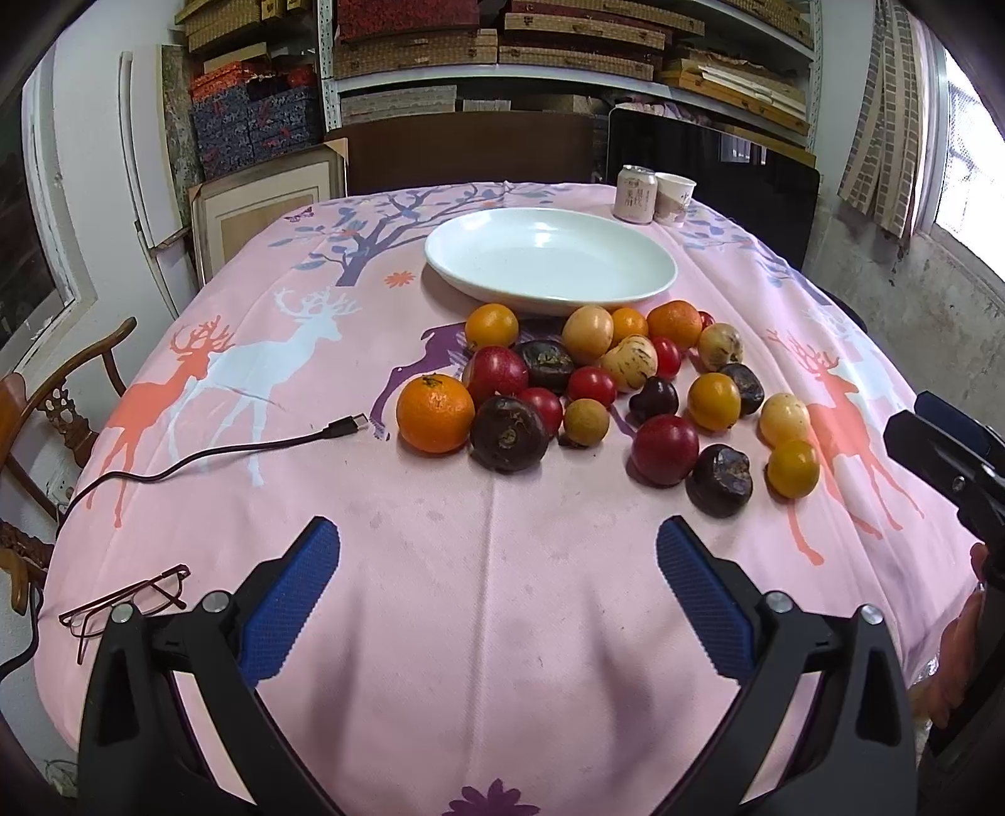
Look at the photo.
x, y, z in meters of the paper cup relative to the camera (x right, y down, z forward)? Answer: (0.285, -0.355, 0.492)
